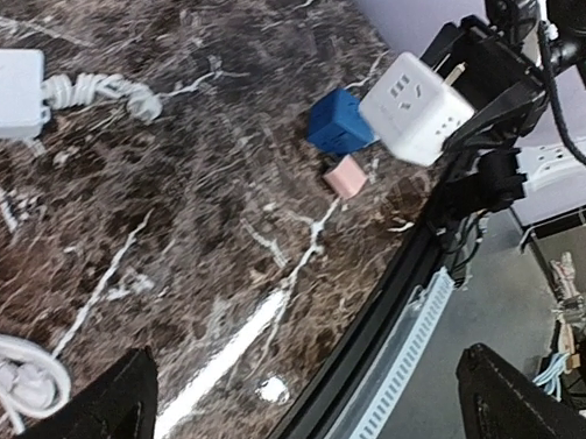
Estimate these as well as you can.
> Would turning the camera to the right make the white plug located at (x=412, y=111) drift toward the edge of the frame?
no
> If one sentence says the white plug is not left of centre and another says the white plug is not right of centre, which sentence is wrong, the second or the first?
the second
